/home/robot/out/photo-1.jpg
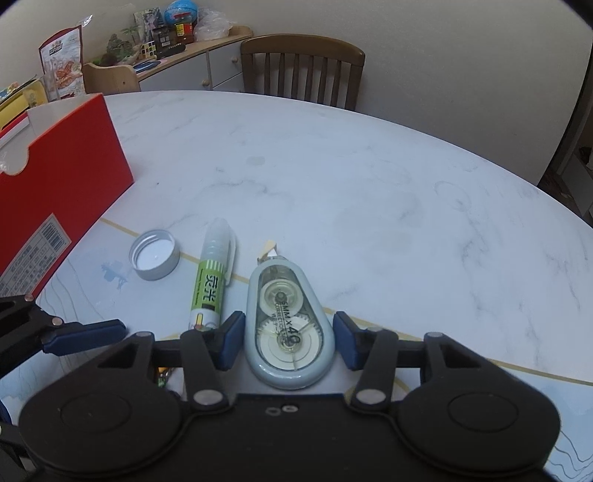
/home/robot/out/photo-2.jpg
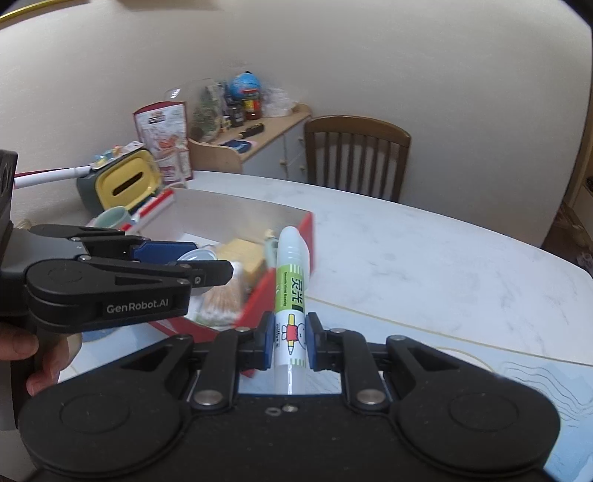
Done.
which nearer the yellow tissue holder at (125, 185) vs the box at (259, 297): The box.
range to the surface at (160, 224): 46.3 centimetres.
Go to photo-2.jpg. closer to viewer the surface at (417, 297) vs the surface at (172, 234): The surface at (417, 297).
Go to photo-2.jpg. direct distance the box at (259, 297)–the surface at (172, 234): 30.7 centimetres.
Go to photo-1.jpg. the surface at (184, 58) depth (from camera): 58.5 centimetres.
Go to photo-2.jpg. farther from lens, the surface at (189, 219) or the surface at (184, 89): The surface at (184, 89).
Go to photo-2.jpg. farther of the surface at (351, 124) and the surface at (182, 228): The surface at (351, 124).
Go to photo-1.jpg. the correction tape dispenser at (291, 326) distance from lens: 13.8 centimetres.
